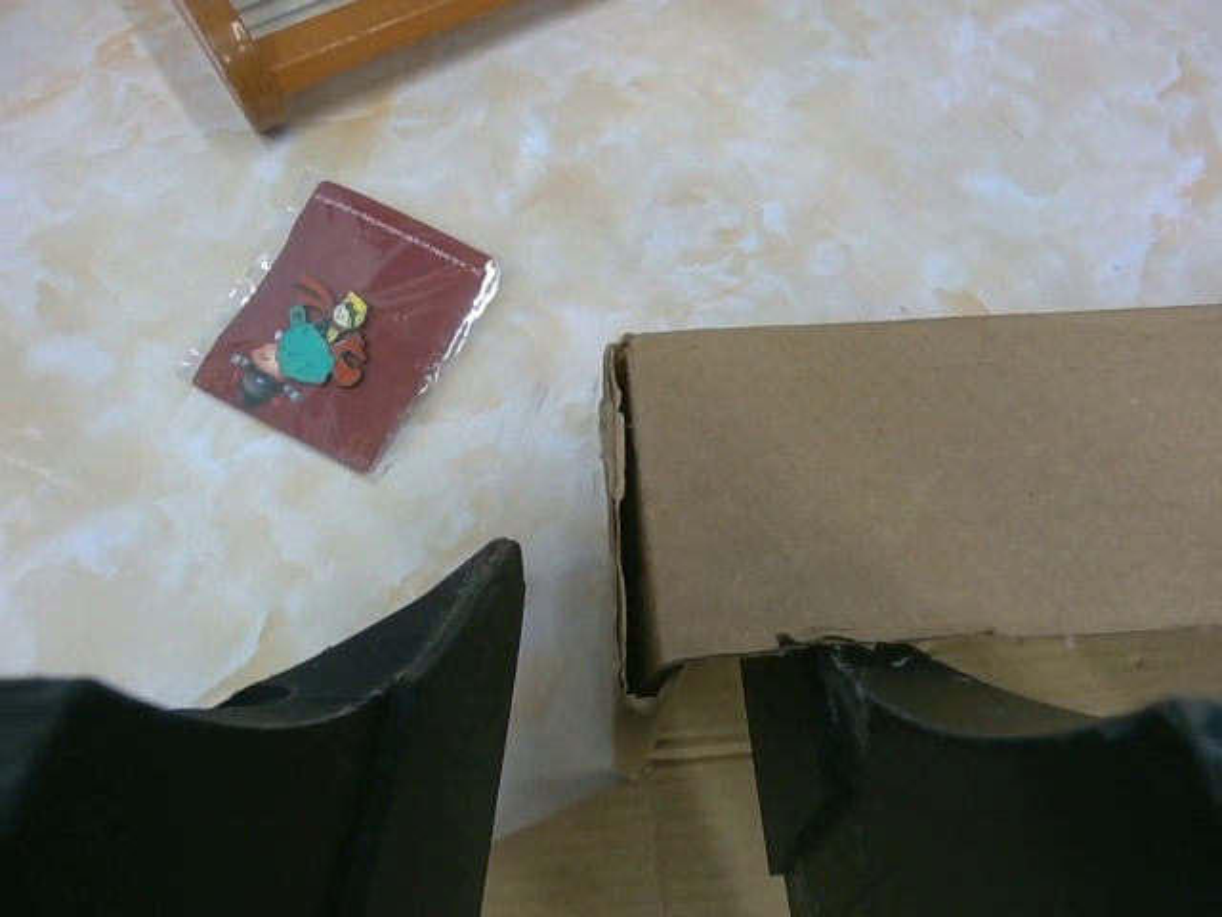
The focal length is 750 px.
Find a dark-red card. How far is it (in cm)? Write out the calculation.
Location: (371, 295)
Endpoints: (280, 429), (417, 222)
Size in pixels = sqrt((417 - 280)^2 + (429 - 222)^2) = 248 px
True size ≈ 6.9 cm
Depth = focal length * true size / size in pixels = 750 * 6.9 / 248 = 20.9 cm
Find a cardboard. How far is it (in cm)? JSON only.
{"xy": [1003, 476], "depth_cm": 9.4}
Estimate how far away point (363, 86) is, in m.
0.252
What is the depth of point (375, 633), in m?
0.096
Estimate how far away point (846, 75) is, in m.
0.259
